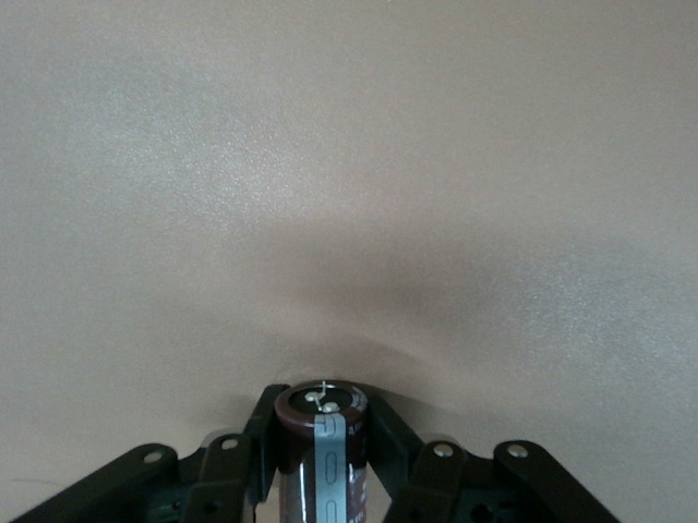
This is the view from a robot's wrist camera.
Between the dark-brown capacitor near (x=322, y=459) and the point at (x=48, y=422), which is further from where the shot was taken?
The point at (x=48, y=422)
